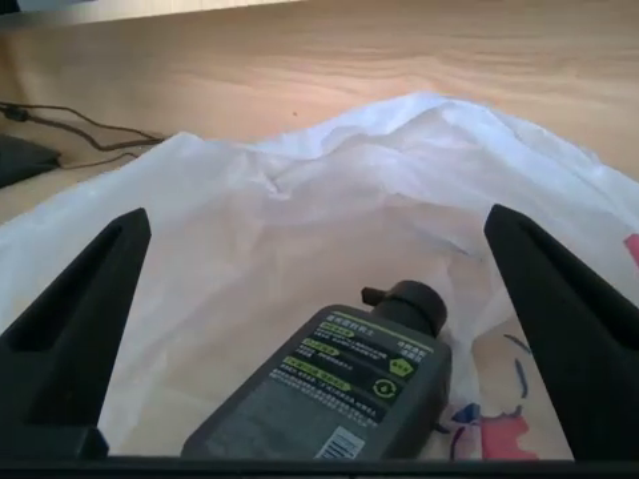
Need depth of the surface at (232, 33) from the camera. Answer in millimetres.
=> 430 millimetres.
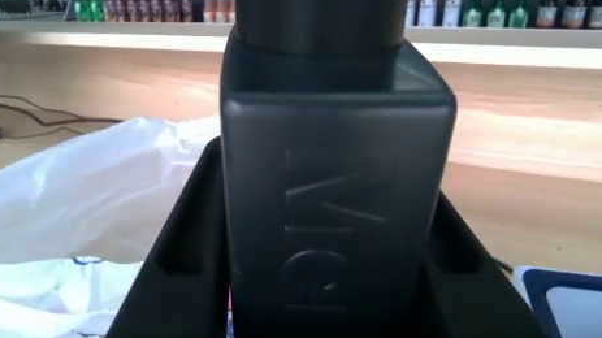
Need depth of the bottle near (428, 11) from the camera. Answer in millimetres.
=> 1863 millimetres.
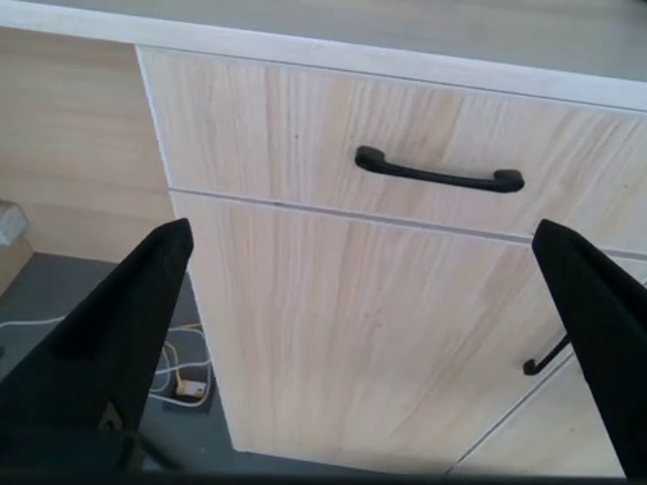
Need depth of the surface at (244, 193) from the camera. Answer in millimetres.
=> 376 millimetres.
